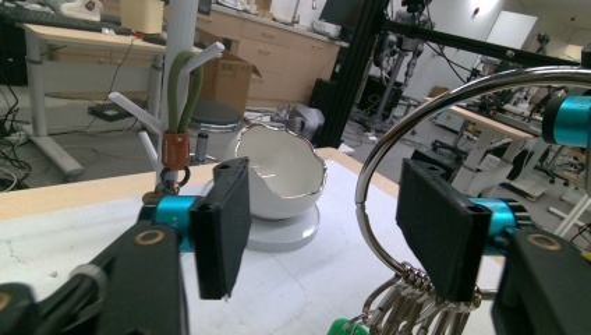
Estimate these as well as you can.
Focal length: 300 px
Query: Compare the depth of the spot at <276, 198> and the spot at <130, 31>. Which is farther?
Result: The spot at <130, 31>
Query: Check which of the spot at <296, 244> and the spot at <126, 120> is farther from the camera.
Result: The spot at <126, 120>
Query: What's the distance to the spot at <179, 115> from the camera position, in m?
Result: Approximately 0.247 m
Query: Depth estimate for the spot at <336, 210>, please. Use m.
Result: Approximately 0.487 m
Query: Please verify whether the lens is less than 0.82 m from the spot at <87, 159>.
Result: No
